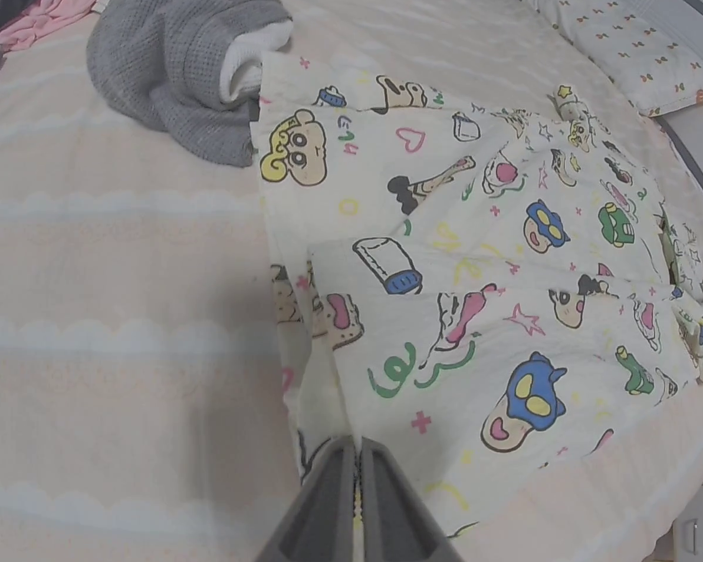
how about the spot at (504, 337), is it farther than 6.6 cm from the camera Yes.
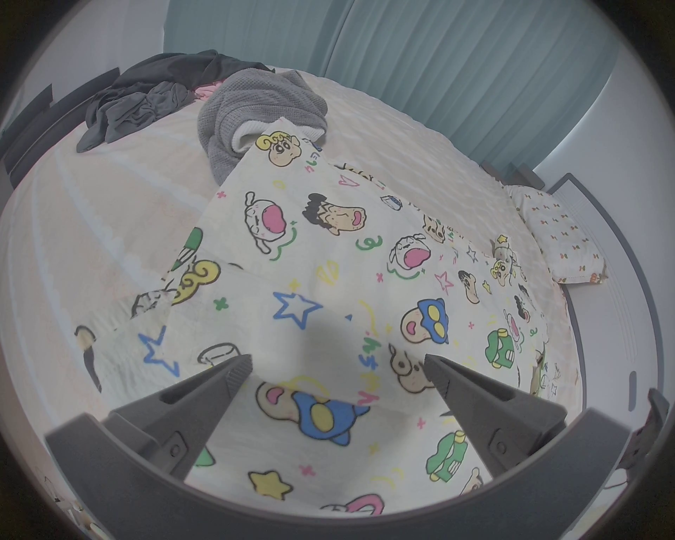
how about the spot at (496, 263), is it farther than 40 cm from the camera No.
